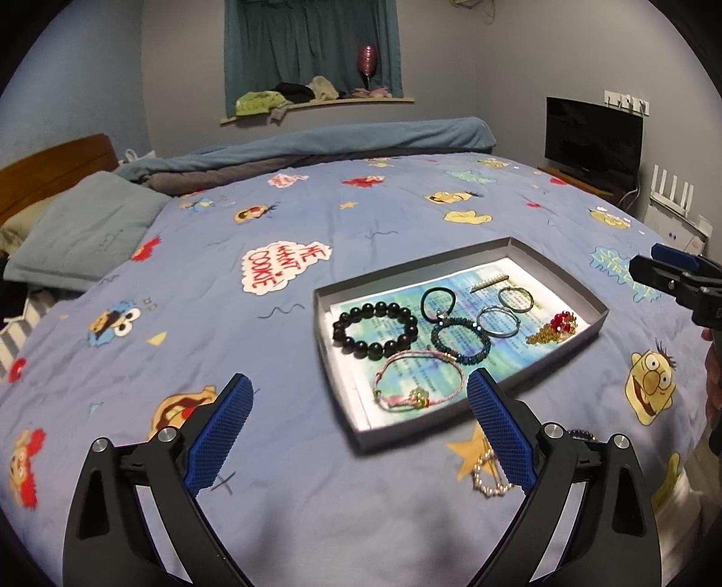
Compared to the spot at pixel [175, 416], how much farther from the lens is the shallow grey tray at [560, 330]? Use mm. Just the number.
36
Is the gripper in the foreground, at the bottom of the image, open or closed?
The foreground gripper is open, with its two jaws held apart.
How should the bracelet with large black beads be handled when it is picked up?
Grasp gently, without pulling the beads.
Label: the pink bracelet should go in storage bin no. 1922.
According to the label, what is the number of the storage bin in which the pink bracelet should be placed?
Bin no. 1922
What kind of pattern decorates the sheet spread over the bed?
The sheet is printed with colourful cartoon characters and small motifs on a blue background.
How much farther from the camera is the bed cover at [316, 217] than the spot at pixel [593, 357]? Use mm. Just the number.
370
